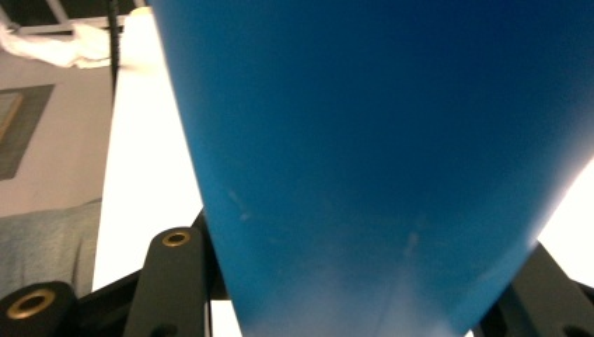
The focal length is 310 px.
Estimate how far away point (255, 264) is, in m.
0.06
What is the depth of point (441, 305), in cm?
6.5
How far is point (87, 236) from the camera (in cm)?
36.3
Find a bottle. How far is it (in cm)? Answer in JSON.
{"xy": [378, 153], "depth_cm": 4.2}
